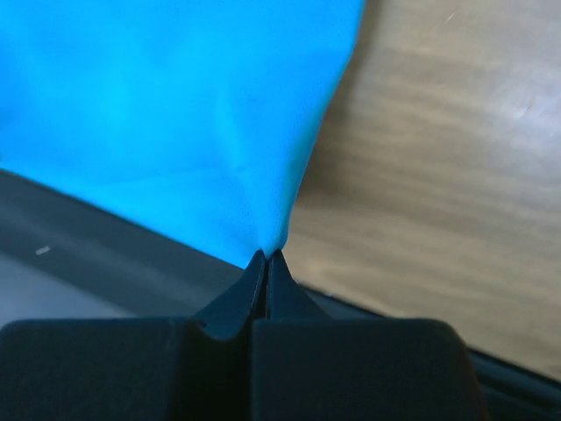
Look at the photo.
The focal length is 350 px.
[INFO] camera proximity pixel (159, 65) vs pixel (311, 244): Pixel (159, 65)
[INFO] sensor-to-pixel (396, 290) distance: 0.198 meters
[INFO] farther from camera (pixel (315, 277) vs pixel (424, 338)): Pixel (315, 277)
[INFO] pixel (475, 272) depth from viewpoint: 0.172 meters
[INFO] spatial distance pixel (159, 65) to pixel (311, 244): 0.124 meters
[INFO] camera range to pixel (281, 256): 0.135 meters
